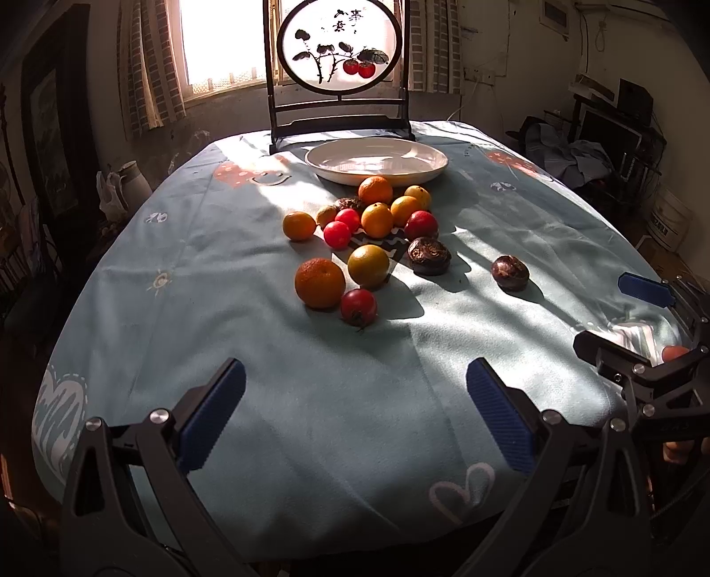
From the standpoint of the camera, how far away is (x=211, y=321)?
0.748 ft

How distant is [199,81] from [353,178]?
1.189 meters

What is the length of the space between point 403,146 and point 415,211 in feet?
0.989

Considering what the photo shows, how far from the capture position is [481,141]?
2.044 feet

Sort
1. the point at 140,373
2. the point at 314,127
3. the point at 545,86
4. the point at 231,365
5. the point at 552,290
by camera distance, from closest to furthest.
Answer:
the point at 231,365
the point at 140,373
the point at 552,290
the point at 314,127
the point at 545,86

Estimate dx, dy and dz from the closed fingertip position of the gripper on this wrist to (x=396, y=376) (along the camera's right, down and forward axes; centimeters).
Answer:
(3.0, 3.4, 5.8)

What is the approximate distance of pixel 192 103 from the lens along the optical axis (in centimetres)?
92.0

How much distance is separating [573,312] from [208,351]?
35.6 centimetres

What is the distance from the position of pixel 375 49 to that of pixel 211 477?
78.4 cm

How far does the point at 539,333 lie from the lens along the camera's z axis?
20.1cm

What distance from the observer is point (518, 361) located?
18.4 centimetres

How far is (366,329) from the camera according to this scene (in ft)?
0.728

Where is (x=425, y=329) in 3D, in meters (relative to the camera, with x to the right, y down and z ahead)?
(0.058, 0.039, 0.218)

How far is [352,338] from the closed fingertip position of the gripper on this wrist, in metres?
0.086

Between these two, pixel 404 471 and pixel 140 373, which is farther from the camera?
pixel 140 373

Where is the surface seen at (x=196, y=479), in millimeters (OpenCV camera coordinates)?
(-103, 129, 120)

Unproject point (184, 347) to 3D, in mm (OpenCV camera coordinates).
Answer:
(-153, 59, 205)

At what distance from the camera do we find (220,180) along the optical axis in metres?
0.452

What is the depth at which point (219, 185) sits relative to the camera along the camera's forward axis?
43.8 centimetres

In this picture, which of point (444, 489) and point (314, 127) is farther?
point (314, 127)

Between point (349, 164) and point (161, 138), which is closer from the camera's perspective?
point (349, 164)

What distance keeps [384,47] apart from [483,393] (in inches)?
28.25

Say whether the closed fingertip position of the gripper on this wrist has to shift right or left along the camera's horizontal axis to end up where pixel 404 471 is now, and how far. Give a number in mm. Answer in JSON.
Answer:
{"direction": "right", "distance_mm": 29}

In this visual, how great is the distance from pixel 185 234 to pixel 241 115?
40.90 inches

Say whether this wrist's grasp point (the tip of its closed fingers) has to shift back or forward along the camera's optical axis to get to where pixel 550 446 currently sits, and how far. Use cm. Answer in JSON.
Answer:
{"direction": "back", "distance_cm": 8.1}

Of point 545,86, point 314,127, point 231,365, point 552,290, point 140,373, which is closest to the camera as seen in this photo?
point 231,365

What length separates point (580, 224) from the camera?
34.7cm
